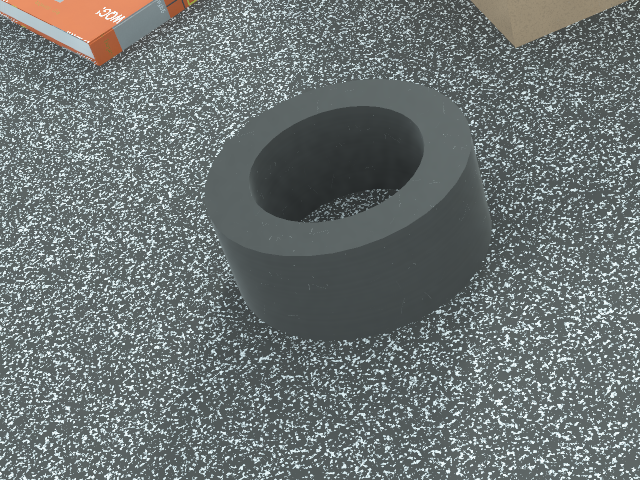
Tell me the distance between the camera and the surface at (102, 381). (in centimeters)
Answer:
Somewhere near 57 centimeters.
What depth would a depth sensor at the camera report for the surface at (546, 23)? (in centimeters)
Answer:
Depth: 67 centimeters.
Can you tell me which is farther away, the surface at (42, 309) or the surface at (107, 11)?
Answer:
the surface at (107, 11)
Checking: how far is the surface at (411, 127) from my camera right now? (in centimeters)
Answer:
I'd say 57 centimeters.
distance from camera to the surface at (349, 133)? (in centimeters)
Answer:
That's 60 centimeters.
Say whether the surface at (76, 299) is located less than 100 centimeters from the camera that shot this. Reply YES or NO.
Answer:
YES
